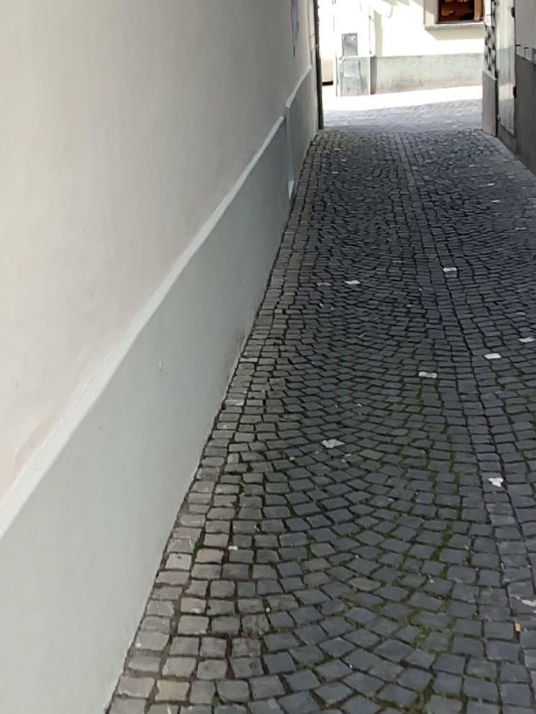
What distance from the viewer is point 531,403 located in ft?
14.6

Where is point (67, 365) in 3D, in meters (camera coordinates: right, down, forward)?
(-0.44, 0.02, 2.52)

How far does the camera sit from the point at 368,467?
13.0 ft

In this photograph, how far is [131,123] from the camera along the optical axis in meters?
3.18

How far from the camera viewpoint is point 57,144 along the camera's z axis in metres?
2.46

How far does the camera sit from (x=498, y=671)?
278 centimetres

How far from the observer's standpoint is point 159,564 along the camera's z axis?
3265 millimetres

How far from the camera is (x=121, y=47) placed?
3034mm

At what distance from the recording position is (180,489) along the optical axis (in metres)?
3.65

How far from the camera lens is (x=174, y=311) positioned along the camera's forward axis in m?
3.65

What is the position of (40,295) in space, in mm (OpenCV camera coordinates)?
(-466, -127, 2345)

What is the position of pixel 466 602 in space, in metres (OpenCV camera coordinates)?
(0.53, 0.65, 3.09)
